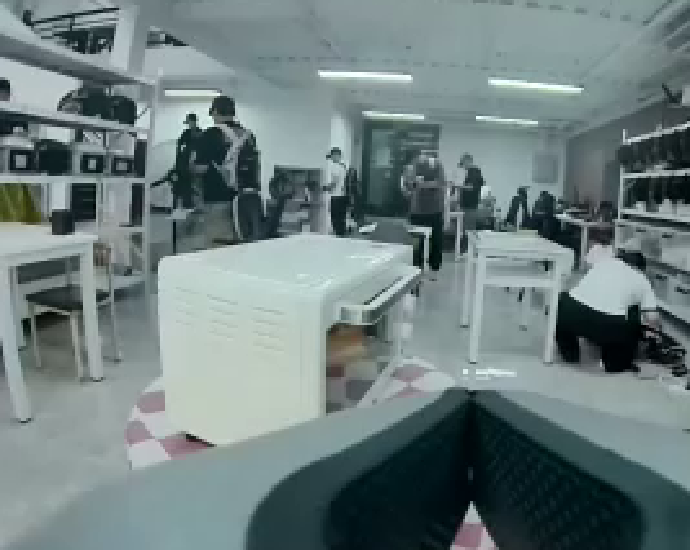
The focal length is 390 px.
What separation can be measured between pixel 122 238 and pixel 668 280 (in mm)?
5109

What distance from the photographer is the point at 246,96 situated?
4841 millimetres

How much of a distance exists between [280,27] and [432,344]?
11.979 ft

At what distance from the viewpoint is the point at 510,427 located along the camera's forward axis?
89 millimetres

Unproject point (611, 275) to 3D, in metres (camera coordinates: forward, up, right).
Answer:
(2.140, -0.058, 1.691)

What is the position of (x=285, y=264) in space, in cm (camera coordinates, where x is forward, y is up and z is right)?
(57.4, 1.4, -8.5)

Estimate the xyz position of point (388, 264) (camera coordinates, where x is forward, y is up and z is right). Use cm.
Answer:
(69.0, 1.7, 7.6)

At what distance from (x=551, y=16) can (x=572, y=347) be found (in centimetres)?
300.8

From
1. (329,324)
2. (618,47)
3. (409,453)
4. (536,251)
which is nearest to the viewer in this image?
(409,453)

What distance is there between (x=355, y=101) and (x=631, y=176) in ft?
11.366

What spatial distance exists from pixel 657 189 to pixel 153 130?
4.810 meters

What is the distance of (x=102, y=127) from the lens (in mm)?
2802

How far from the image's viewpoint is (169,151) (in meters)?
4.065

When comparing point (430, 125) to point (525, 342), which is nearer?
point (525, 342)

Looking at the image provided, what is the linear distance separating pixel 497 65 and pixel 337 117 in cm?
206.8

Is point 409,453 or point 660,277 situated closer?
point 409,453

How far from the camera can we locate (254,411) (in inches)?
20.57

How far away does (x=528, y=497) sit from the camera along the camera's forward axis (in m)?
0.080

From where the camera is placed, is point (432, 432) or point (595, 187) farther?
point (595, 187)

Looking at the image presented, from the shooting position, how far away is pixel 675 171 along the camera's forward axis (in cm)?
261.0

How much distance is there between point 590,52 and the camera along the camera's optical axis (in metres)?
3.326

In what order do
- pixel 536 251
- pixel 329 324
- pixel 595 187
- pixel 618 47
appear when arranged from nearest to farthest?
pixel 329 324 → pixel 536 251 → pixel 618 47 → pixel 595 187

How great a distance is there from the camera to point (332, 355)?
26.17 inches
